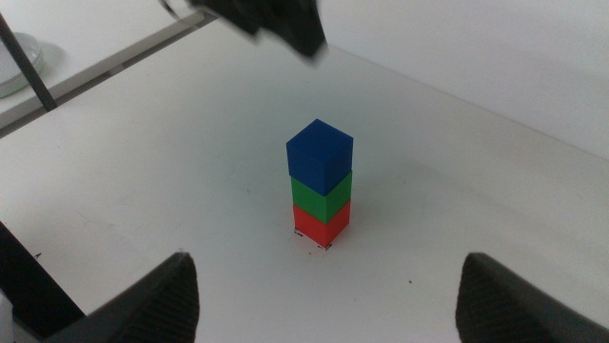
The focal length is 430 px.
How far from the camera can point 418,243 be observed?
0.525 m

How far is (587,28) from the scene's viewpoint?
1.762 feet

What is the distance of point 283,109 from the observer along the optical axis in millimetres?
703

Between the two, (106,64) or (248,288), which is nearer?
(248,288)

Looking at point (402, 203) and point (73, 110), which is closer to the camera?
point (402, 203)

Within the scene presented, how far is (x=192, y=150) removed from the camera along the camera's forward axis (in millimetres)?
640

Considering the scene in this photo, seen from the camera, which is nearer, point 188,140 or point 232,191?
point 232,191

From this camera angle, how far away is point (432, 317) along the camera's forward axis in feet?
1.511

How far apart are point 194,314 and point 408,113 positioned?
627 mm

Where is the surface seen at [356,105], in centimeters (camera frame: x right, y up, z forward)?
(9.6, 11.2, 70.8)

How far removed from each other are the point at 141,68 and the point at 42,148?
0.748 ft

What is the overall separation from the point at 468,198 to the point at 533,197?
3.36 inches

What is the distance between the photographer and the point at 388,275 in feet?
1.622

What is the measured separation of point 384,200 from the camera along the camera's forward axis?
57.1 centimetres

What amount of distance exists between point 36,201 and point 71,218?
65 millimetres

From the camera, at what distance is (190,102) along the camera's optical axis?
2.353 feet

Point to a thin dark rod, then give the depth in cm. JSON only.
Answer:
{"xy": [29, 70], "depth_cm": 67.2}

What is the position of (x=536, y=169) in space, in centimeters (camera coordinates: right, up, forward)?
(33.5, 0.6, 60.9)
